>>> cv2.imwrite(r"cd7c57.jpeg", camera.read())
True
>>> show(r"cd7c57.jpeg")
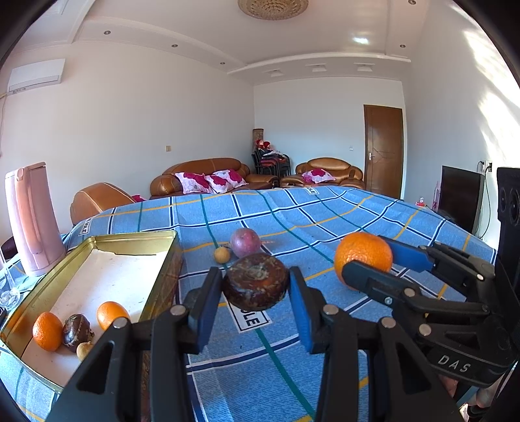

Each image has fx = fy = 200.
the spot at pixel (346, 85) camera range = 318 centimeters
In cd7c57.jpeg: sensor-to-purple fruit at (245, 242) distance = 30 centimeters
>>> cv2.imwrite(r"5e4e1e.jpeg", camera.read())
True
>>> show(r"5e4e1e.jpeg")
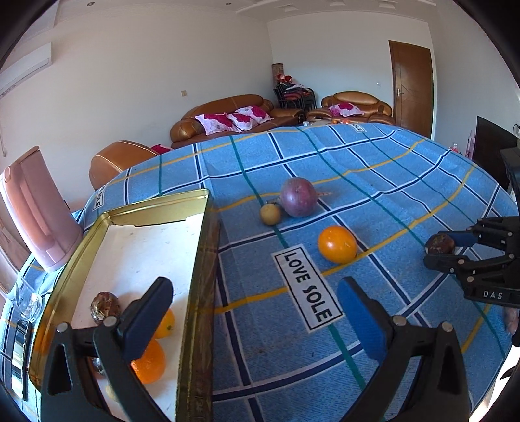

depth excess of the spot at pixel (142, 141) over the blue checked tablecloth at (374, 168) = 174 centimeters
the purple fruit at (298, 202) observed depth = 23 centimeters
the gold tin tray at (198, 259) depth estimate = 15 centimeters
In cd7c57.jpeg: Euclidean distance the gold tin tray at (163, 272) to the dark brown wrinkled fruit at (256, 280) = 14 centimeters
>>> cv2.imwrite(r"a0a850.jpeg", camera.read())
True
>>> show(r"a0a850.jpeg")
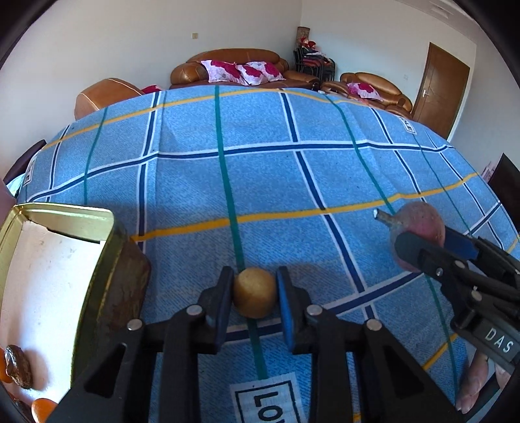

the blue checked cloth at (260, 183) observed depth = 17 centimeters
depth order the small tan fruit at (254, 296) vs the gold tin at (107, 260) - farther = The small tan fruit
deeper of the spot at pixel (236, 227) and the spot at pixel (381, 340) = The spot at pixel (236, 227)
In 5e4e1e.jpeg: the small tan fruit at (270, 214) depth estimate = 24 centimeters
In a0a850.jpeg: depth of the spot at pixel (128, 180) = 15 centimeters
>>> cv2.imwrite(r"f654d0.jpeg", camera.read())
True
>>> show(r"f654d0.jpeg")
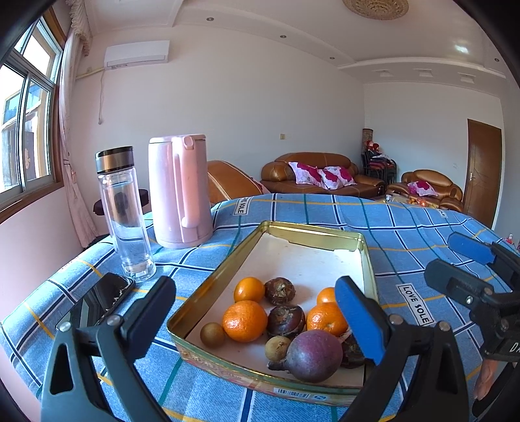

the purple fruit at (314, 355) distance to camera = 12 centimeters
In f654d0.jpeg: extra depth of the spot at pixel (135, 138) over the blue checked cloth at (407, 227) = 145 centimeters
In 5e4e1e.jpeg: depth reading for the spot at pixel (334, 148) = 37 centimeters
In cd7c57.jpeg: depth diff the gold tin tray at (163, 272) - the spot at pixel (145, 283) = -4 centimeters
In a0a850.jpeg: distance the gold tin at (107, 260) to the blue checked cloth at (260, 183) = 13 centimeters
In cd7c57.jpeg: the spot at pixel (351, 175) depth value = 338 centimeters
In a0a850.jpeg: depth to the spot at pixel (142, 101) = 19 centimeters
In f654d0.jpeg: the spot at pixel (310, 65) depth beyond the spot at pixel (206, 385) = 247 centimeters
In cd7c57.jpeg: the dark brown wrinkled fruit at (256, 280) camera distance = 11 centimeters
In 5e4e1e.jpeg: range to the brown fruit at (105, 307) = 14 centimeters
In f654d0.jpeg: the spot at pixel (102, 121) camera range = 155 centimeters
